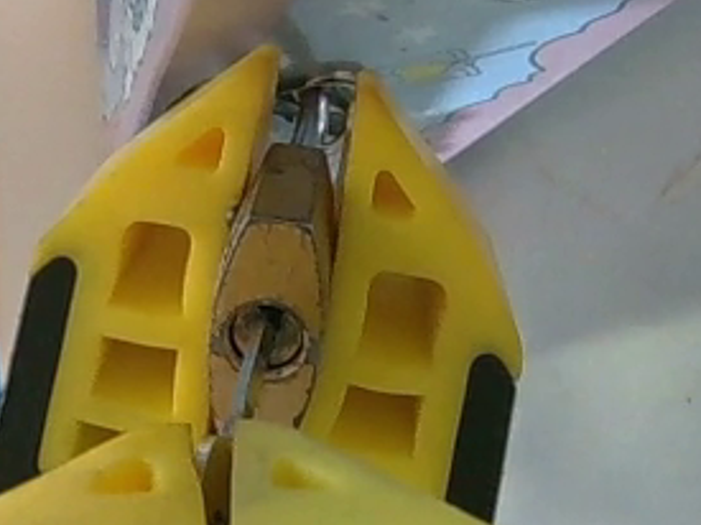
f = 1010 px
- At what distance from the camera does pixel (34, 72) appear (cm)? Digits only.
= 85.6
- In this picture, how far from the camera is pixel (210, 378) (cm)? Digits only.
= 11.6
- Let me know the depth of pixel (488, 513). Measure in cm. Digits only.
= 12.3
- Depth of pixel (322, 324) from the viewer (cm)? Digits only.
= 11.3
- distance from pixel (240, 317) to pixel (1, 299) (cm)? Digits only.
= 74.6
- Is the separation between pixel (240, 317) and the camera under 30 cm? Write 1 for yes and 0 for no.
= 1
